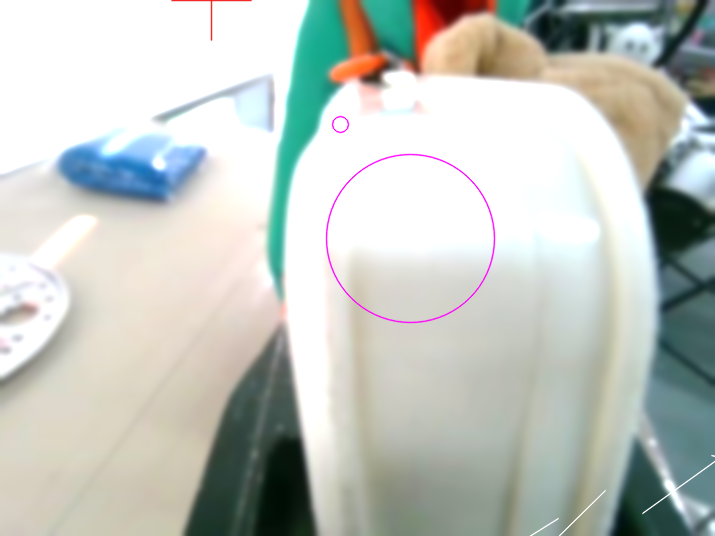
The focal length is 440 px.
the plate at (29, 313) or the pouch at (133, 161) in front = plate
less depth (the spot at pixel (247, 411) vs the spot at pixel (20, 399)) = spot at pixel (247, 411)
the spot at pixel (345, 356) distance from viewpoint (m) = 0.06
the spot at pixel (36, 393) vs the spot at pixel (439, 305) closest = spot at pixel (439, 305)
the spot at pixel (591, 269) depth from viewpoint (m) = 0.06
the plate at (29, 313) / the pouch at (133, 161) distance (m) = 0.25
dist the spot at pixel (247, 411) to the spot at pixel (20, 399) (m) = 0.36
